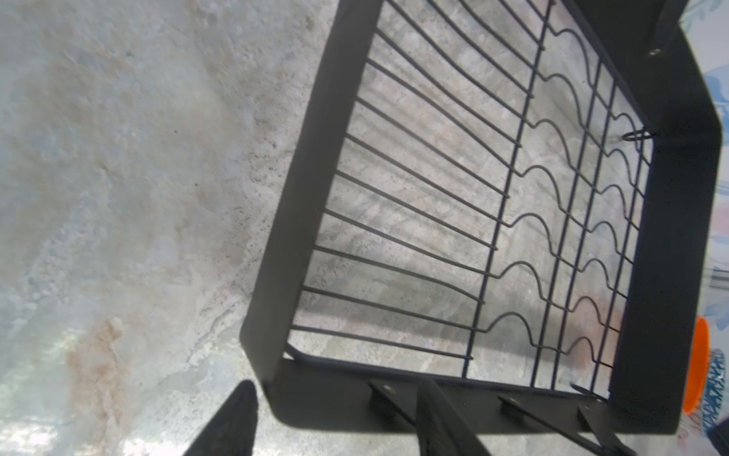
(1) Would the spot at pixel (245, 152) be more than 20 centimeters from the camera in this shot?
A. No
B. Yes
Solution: A.
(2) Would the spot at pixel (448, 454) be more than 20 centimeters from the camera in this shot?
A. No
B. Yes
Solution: A.
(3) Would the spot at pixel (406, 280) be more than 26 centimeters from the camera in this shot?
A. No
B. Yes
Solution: A.
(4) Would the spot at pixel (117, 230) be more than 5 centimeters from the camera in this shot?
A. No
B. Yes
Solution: B.
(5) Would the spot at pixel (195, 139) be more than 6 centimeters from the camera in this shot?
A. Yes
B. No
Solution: A.
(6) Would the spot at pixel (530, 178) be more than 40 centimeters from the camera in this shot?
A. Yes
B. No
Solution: B.
